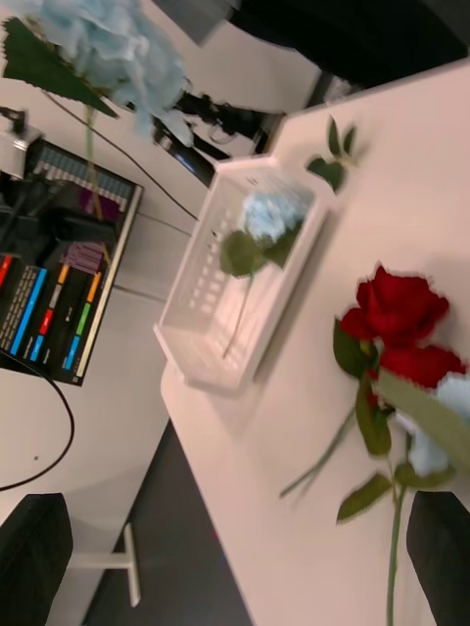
Actual length of the leaf located at <377, 485>, please. -> About 0.056 metres
the depth at the red flower located at <430, 366>? -> About 0.317 metres
Let's figure out how wide the red rose located at <394, 309> is. -> About 0.079 metres
Which of these two is further from the camera: the stem located at <320, 462>, the red rose located at <394, 309>? -> The stem
How far does the leaf located at <377, 485> lie from the point of view of this shot? -> About 0.335 metres
